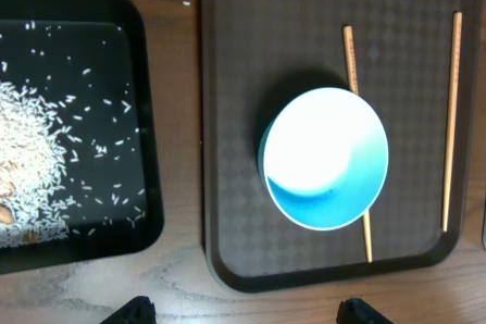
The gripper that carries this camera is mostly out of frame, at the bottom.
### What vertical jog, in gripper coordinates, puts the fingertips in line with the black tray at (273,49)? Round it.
2 in up.

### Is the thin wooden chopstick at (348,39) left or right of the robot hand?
Right.

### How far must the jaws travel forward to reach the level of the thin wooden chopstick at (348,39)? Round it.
12 in.

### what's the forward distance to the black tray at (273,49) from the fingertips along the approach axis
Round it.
11 in.

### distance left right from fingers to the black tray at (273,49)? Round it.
1 in to the right.

